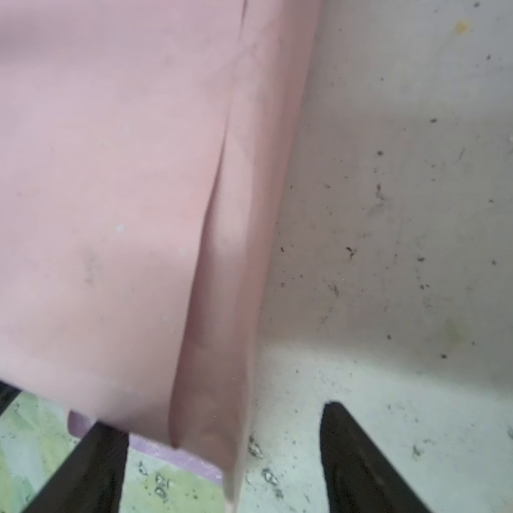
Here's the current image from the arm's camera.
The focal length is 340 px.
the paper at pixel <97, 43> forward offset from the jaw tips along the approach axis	4 centimeters
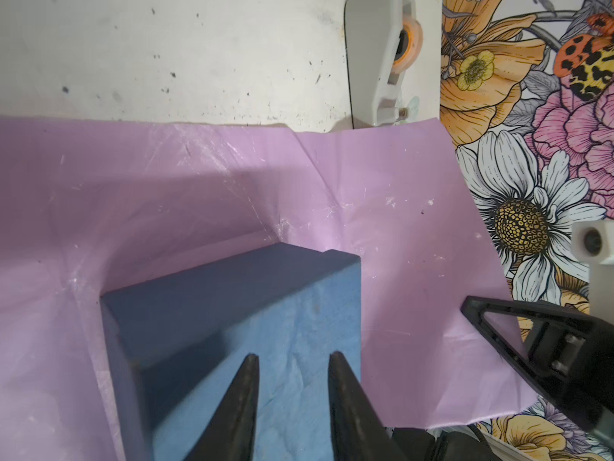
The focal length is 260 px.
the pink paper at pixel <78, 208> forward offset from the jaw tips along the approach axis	5 centimeters
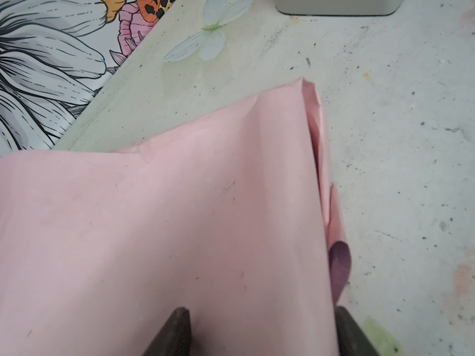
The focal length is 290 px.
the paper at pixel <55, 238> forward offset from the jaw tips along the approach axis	4 centimeters
